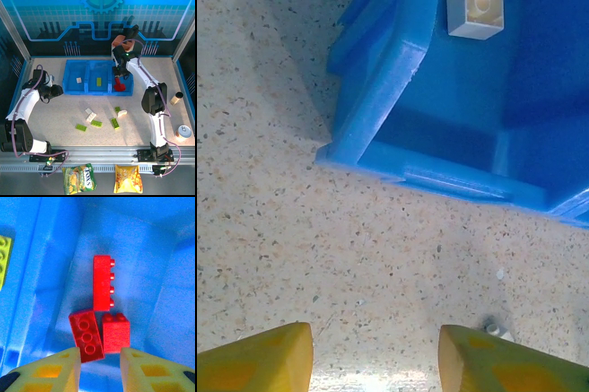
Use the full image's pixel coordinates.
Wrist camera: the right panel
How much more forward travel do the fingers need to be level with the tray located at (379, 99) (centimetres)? 6.9
